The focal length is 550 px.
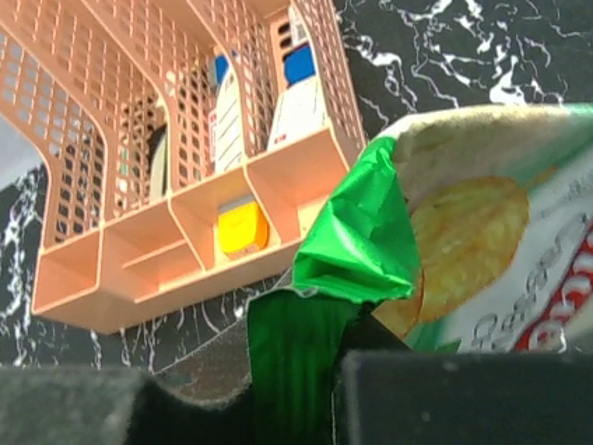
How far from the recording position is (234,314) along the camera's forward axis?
20.51 inches

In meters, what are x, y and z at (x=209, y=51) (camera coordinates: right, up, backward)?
(-0.102, 0.202, -0.656)

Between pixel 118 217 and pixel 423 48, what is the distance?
343mm

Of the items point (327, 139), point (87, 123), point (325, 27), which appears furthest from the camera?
point (87, 123)

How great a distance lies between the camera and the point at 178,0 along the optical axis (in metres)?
0.60

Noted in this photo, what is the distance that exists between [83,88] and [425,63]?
348mm

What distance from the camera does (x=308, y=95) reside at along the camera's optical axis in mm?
515

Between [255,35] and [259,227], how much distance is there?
23.4cm

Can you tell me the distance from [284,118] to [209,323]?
0.676ft

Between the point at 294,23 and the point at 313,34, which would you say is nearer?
the point at 313,34

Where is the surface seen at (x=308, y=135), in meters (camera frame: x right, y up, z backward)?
(0.010, 0.070, -0.441)

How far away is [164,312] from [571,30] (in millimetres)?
462

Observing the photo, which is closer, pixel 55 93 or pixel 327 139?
pixel 327 139

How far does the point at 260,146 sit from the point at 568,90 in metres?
0.27

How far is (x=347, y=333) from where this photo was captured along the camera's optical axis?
0.09 meters

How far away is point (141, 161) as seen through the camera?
2.022 feet

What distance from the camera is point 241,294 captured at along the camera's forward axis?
52.6 cm

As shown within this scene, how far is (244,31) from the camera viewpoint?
574 millimetres

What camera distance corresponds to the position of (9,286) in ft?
2.34

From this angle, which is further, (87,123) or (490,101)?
(87,123)

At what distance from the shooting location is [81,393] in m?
0.03

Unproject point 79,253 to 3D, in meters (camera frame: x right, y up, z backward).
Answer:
(-0.211, -0.030, -0.553)

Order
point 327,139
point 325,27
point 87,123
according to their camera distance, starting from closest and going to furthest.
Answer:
point 327,139
point 325,27
point 87,123
